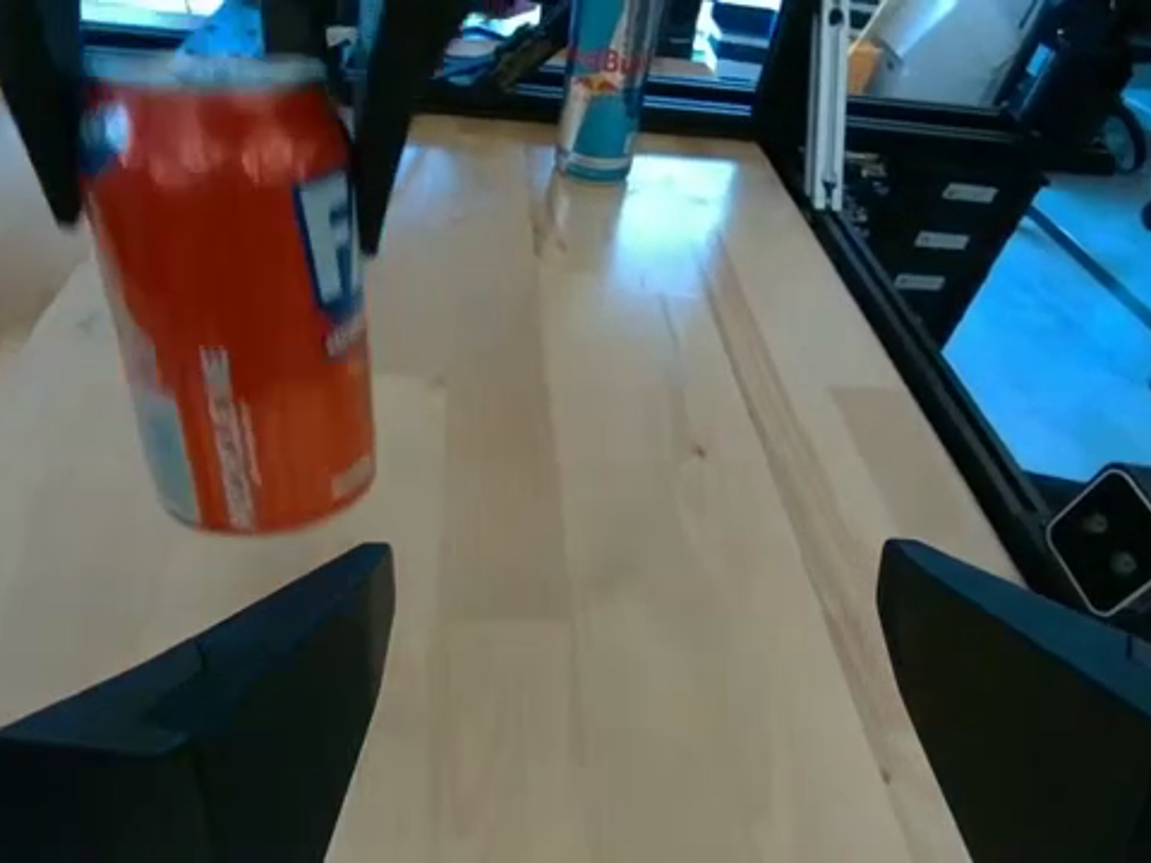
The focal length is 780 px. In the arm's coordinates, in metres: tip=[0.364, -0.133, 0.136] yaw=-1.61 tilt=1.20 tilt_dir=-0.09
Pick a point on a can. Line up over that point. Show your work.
Can: pixel (217, 190)
Going straight down, the gripper lands: below the image
Offset right in the image: about -0.079 m
Offset up in the image: about 0.080 m
Image right, in the arm's axes = (cos(yaw), sin(yaw)) = (cos(-1.61), sin(-1.61)) = (-0.039, -0.999)
Image up, in the arm's axes = (-sin(yaw), cos(yaw)) = (0.999, -0.039)
Move = offset right * image right + offset up * image up = -0.079 * (-0.039, -0.999) + 0.080 * (0.999, -0.039) = (0.083, 0.076) m
New position = tip + move = (0.364, -0.133) + (0.083, 0.076) = (0.447, -0.057) m
Length of the move = sqrt(0.083^2 + 0.076^2) = 0.113 m
Lined up before moving (within 0.02 m)? 0.113 >= 0.02, so no
